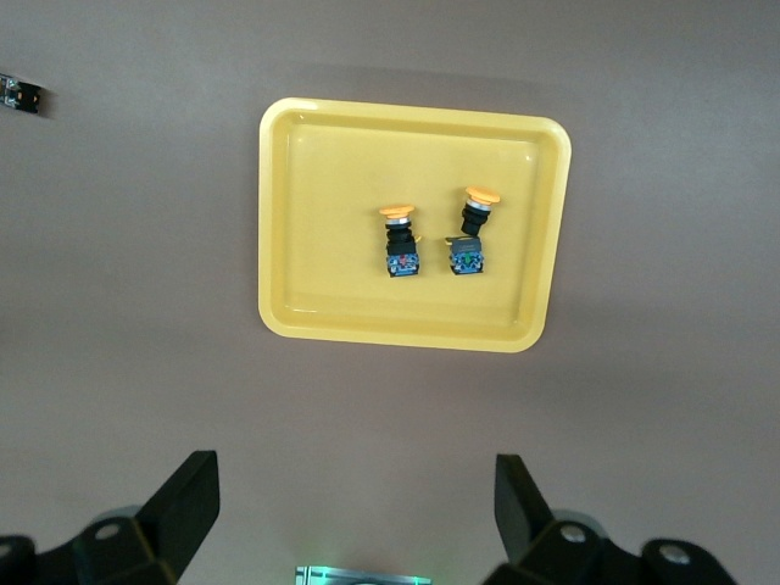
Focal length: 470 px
Input: what sideways move puts the gripper in line with the yellow tray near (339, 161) (centimetres)? Reply in plain English.
Output: Probably 4.6 centimeters to the left.
Input: For alignment with the yellow tray, how much vertical motion in the tool frame does the gripper need (centimetres)? Reply in plain English.
Output: Around 16.6 centimeters up, I think.
Input: What distance along the pointing axis separates the jaws from the yellow tray (centimetres)? Reply in plain English.
Output: 38.9 centimeters in the pointing direction.
